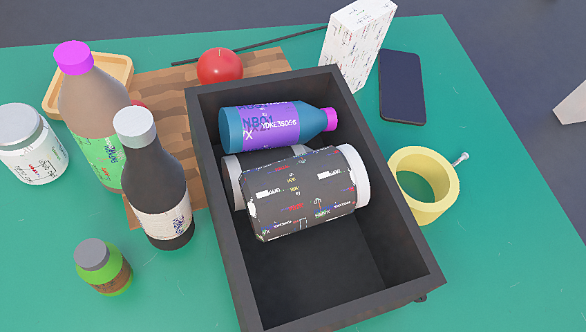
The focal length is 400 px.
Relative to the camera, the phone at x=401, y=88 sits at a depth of 681mm.
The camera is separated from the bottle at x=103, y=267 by 405mm.
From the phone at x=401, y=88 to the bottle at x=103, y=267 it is 519mm.
